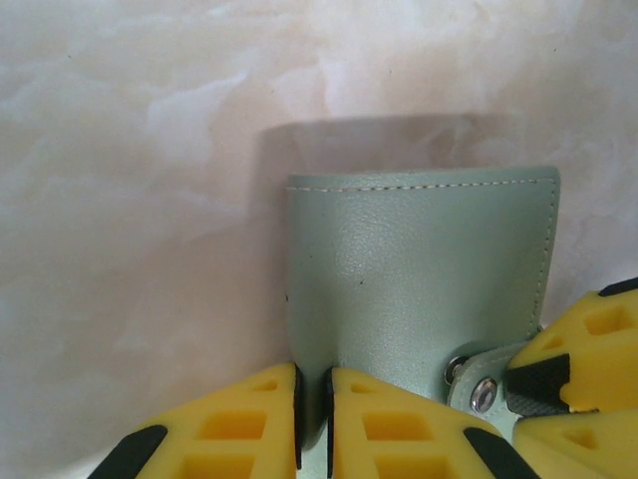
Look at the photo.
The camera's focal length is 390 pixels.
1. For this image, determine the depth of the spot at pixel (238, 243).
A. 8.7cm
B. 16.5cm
A
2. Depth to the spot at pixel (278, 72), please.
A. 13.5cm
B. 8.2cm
B
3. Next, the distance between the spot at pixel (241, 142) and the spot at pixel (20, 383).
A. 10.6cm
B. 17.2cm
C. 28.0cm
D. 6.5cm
D
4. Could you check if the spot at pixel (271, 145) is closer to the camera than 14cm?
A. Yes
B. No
A
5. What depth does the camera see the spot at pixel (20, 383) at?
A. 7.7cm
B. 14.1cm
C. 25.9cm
A
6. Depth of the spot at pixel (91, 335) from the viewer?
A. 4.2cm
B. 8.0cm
B
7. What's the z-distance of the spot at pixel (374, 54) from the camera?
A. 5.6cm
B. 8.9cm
B
